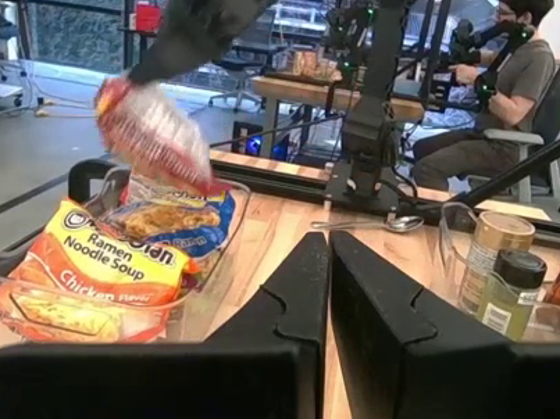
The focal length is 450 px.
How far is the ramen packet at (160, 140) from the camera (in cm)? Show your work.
True span ≈ 6.3 cm
Edge pixels: (135, 167), (185, 115)
Span in pixels = sqrt((185 - 135)^2 + (167 - 115)^2) = 72 px
Depth = focal length * true span / span in pixels = 450 * 6.3 / 72 = 39.4 cm
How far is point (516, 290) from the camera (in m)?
0.421
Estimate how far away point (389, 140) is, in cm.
73.5
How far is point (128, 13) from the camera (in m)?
4.458
